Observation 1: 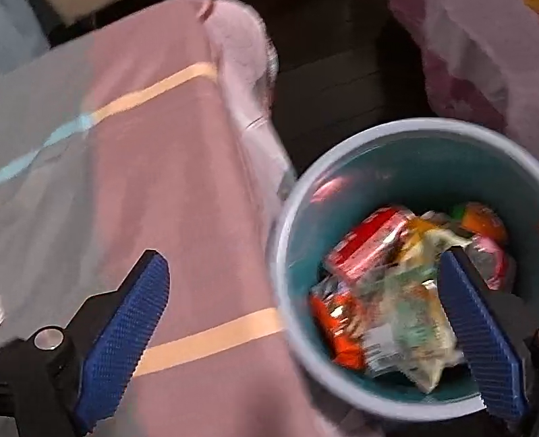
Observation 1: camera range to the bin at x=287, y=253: 31 cm
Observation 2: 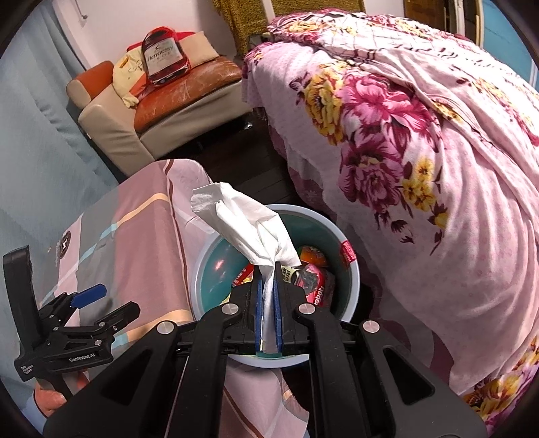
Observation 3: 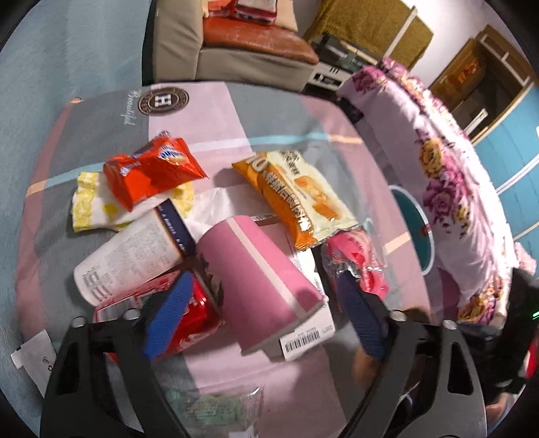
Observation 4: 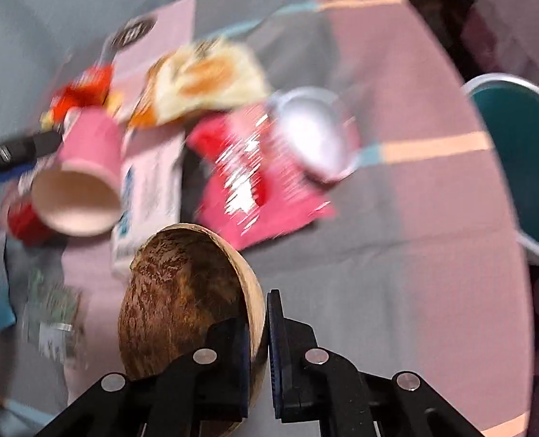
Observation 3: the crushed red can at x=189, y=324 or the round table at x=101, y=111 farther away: the round table
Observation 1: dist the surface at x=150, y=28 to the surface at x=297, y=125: 59 cm
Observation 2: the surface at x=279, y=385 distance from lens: 30 cm
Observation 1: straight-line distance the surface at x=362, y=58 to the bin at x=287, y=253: 80 cm
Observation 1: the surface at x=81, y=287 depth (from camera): 27 cm
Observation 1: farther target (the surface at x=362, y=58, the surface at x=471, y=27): the surface at x=362, y=58
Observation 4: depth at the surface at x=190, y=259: 15 cm
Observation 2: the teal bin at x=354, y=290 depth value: 23 cm
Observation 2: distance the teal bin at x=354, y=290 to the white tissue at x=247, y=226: 18 cm
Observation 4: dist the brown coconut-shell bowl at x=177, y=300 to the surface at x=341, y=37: 27 cm
